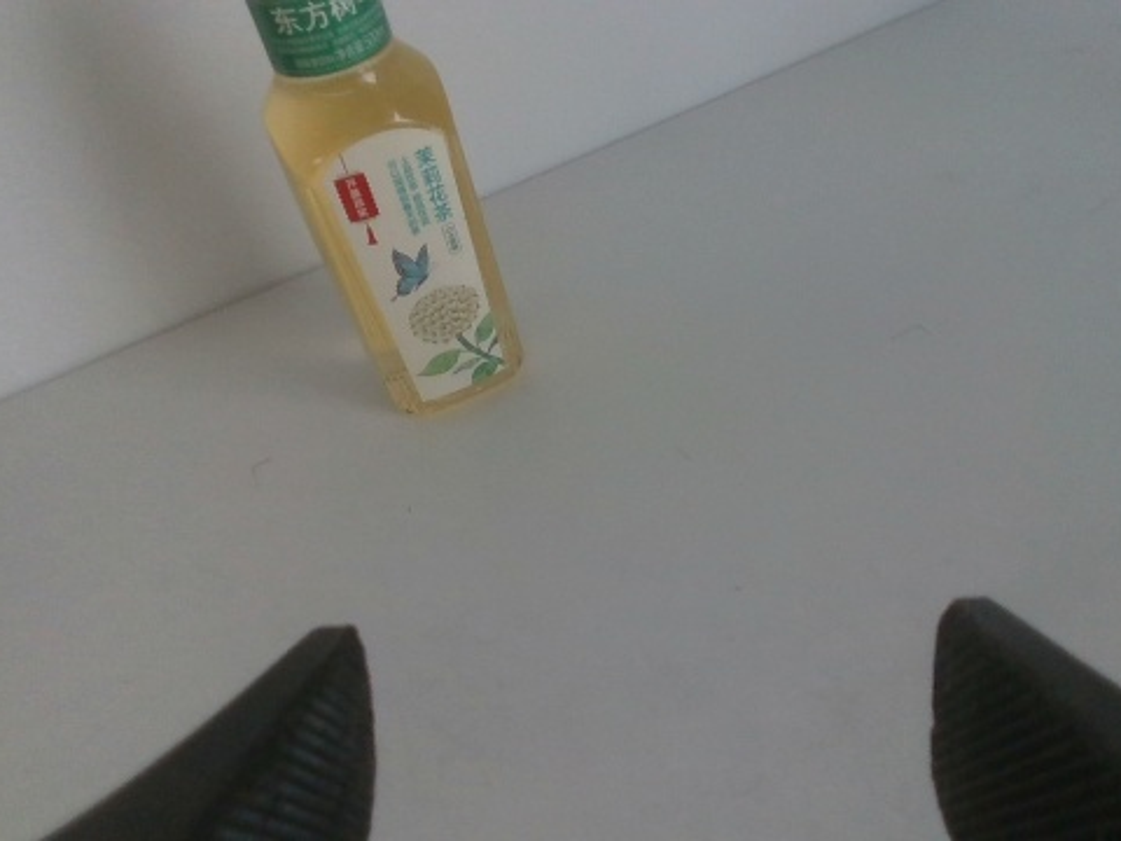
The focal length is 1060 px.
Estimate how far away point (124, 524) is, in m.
0.432
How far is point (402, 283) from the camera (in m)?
0.401
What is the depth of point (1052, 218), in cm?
47.9
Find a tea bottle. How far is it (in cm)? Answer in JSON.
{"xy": [402, 223], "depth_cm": 38.2}
